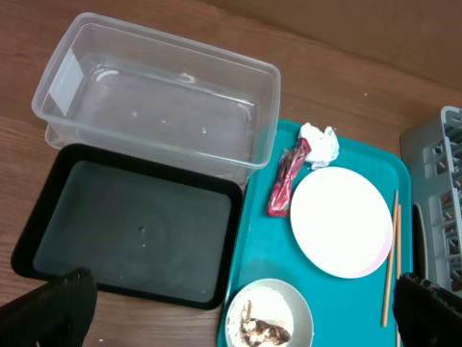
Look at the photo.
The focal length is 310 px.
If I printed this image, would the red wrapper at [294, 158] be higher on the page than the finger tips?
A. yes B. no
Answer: A
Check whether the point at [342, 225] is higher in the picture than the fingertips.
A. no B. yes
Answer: B
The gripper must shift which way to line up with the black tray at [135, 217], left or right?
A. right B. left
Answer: B
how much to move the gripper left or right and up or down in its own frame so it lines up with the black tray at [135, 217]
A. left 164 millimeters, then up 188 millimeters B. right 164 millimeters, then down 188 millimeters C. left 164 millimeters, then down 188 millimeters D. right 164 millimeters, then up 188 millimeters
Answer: C
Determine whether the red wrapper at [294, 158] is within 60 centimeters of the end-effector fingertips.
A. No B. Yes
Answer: B
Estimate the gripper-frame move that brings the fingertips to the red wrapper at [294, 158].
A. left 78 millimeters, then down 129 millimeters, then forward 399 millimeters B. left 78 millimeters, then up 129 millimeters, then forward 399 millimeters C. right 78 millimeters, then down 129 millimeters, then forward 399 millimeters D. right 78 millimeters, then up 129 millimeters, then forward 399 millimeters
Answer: C
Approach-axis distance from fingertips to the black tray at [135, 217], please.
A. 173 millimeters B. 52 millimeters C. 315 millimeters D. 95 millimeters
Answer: C
